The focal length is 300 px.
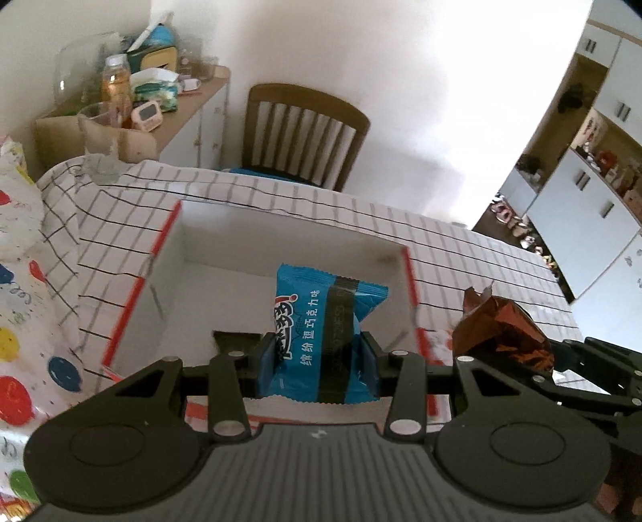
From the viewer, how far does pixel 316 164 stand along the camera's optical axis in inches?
42.39

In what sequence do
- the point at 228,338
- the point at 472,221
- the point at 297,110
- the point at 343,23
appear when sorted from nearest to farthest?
the point at 228,338 → the point at 343,23 → the point at 297,110 → the point at 472,221

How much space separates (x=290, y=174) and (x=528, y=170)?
8.027 feet

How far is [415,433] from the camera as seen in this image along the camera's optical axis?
0.184 feet

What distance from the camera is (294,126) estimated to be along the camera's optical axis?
1.003m

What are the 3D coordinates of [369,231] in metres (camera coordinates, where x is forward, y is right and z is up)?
(0.507, 0.088, 0.061)

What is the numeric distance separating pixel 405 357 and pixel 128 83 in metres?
0.652

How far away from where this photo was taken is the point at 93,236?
351 millimetres

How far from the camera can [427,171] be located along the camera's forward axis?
3.820 feet

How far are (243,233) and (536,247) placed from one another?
2567mm

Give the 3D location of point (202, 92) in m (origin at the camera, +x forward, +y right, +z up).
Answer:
(0.720, -0.337, 0.510)

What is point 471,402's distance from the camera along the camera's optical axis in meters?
0.063

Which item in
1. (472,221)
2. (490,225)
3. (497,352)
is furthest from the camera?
(490,225)

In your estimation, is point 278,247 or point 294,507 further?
point 278,247

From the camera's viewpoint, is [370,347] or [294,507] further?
[370,347]

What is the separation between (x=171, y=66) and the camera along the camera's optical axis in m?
0.650

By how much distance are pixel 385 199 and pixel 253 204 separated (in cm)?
92.2

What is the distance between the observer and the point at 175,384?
0.244ft

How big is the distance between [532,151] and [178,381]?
3372mm

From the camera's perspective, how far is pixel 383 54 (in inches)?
31.98

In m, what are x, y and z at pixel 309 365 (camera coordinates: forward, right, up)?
(0.123, -0.004, -0.041)

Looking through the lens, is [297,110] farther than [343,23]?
Yes

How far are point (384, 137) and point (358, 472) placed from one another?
1.172 m
